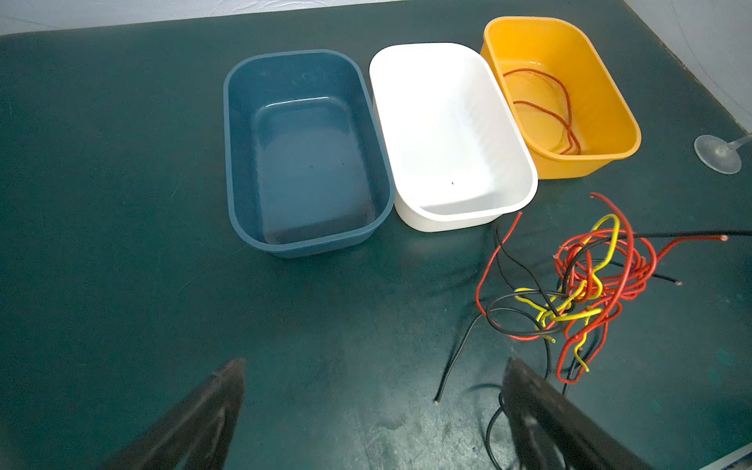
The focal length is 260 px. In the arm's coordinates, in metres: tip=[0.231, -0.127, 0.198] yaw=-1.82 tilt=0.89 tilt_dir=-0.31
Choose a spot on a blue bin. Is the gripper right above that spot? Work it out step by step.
Blue bin: at (309, 172)
Spot straight below the gripper: (353, 361)
Error right in the image ~ -0.062 m
Error up in the image ~ 0.208 m
Image right, in the arm's axes = (cos(yaw), sin(yaw)) = (cos(-1.82), sin(-1.82)) = (-0.247, -0.969)
Image up, in the arm's axes = (-sin(yaw), cos(yaw)) = (0.969, -0.247)
Move = error right * image right + error up * image up = -0.062 * (-0.247, -0.969) + 0.208 * (0.969, -0.247) = (0.217, 0.009) m
Goal = tip + move = (0.231, -0.127) + (0.217, 0.009) = (0.448, -0.118) m
Length of the move = sqrt(0.217**2 + 0.009**2) = 0.217 m
Lined up (within 0.02 m)? 0.217 >= 0.02, so no
